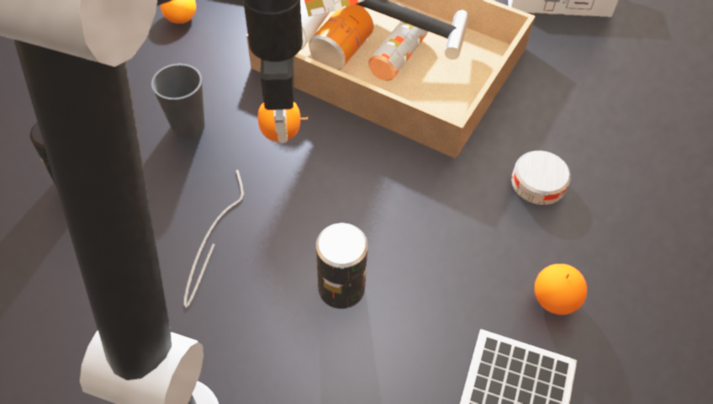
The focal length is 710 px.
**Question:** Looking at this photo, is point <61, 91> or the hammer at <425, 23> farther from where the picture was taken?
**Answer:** the hammer at <425, 23>

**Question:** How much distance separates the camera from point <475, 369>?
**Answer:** 36.3 inches

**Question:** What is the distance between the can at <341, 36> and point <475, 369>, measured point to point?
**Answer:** 23.5 inches

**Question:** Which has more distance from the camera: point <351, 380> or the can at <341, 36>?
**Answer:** the can at <341, 36>

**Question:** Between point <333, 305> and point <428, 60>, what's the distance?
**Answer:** 20.4 inches

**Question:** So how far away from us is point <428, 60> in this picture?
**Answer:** 50.0 inches

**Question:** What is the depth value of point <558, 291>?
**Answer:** 37.1 inches

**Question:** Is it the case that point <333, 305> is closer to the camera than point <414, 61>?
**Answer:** yes

